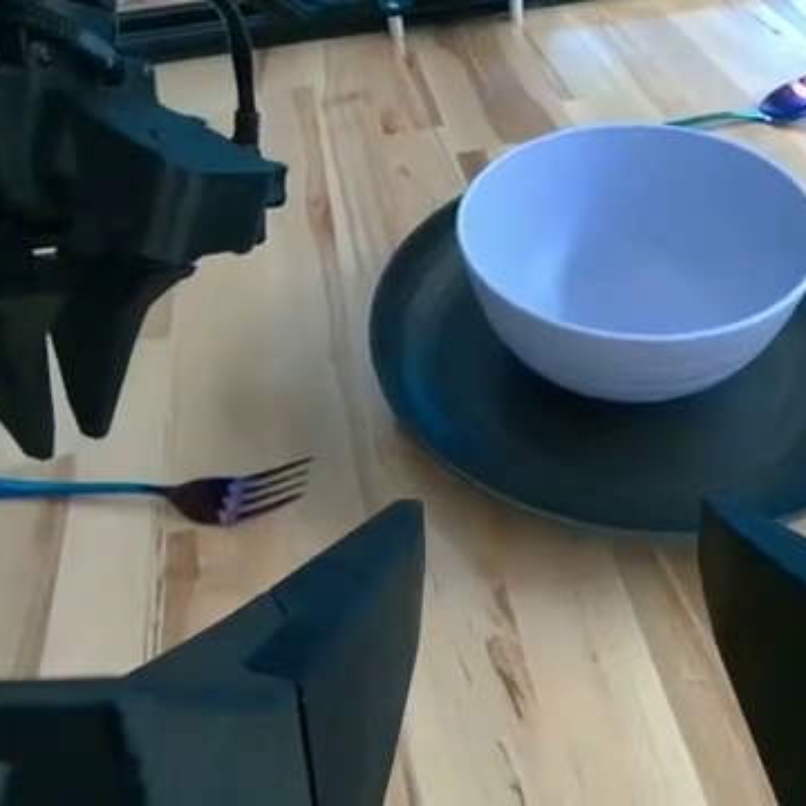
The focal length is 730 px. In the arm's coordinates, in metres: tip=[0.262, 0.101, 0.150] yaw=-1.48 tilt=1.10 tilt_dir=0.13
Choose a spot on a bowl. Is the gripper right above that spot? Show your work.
Bowl: at (645, 233)
Where the gripper would land: below the image
Offset right in the image ≈ 0.051 m
Offset up in the image ≈ 0.256 m
Image right, in the arm's axes = (cos(yaw), sin(yaw)) = (cos(-1.48), sin(-1.48)) = (0.091, -0.996)
Image up, in the arm's axes = (-sin(yaw), cos(yaw)) = (0.996, 0.091)
Move = offset right * image right + offset up * image up = 0.051 * (0.091, -0.996) + 0.256 * (0.996, 0.091) = (0.260, -0.027) m
New position = tip + move = (0.262, 0.101) + (0.260, -0.027) = (0.522, 0.074) m
Distance to move = sqrt(0.260^2 + (-0.027)^2) = 0.261 m
Lined up (within 0.02 m)? 0.261 >= 0.02, so no
